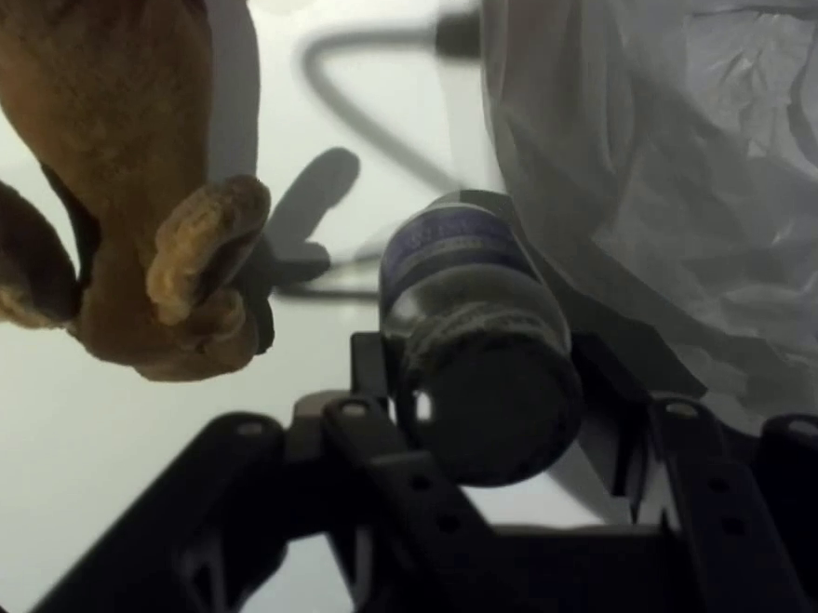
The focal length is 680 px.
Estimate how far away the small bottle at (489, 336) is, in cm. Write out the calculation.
Real size ≈ 4.1 cm
Edges: (390, 358), (565, 321)
Apparent size = √((565 - 390)² + (358 - 321)²) = 179 px
Depth = focal length × real size / apparent size = 680 × 4.1 / 179 = 15.6 cm
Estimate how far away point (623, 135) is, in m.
0.21
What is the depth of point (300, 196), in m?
0.24
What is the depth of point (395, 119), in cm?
22.8
